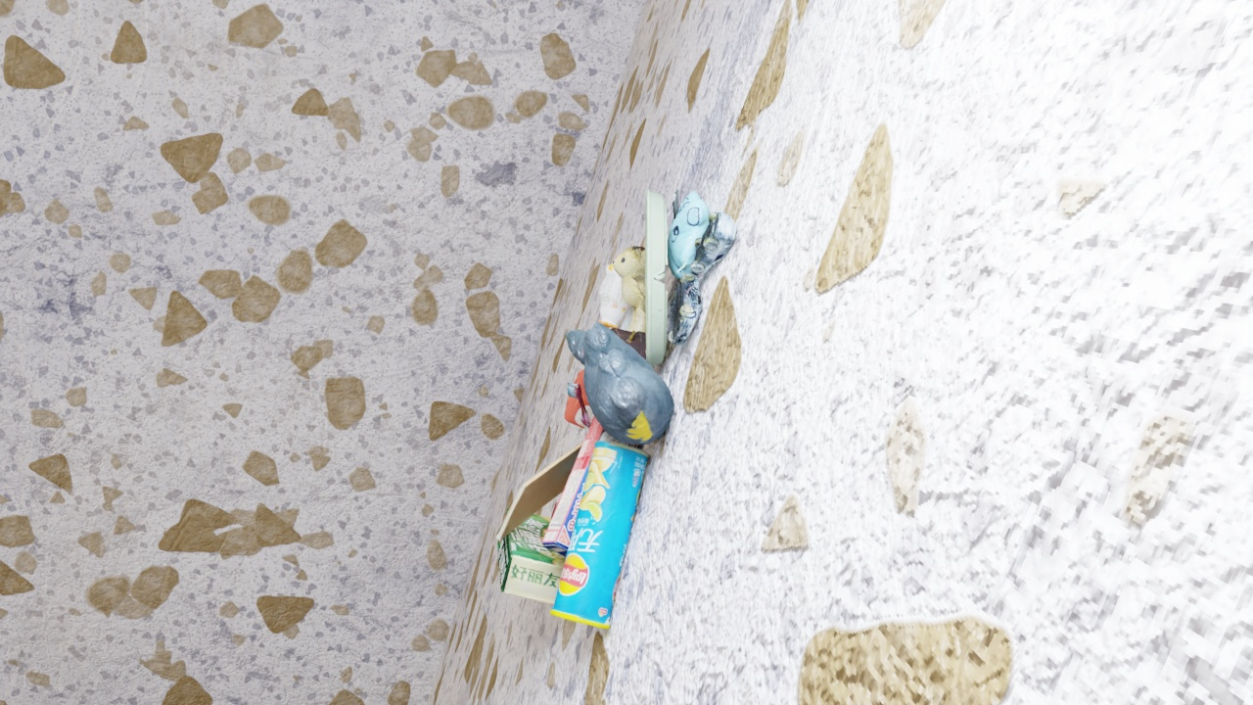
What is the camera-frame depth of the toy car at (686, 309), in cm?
106.1
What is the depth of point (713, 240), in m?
1.01
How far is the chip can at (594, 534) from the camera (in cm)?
106.8
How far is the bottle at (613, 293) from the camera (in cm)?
151.1
